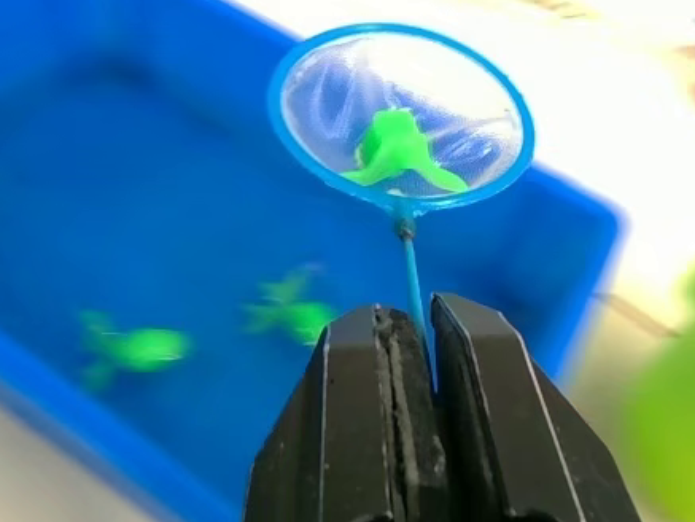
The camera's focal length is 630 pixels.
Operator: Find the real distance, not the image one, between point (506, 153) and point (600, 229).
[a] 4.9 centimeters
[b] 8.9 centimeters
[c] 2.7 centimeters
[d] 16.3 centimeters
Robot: b
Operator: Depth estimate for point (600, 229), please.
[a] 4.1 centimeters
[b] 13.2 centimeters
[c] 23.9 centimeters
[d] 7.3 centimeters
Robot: c
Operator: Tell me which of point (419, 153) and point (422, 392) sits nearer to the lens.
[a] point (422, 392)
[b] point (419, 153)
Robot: a
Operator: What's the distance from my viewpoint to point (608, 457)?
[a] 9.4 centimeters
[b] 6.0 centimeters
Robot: b
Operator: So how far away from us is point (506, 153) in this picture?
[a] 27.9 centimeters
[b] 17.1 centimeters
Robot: b
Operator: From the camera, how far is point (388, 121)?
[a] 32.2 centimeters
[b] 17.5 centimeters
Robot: b
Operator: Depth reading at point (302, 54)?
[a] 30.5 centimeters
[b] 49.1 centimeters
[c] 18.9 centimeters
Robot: c
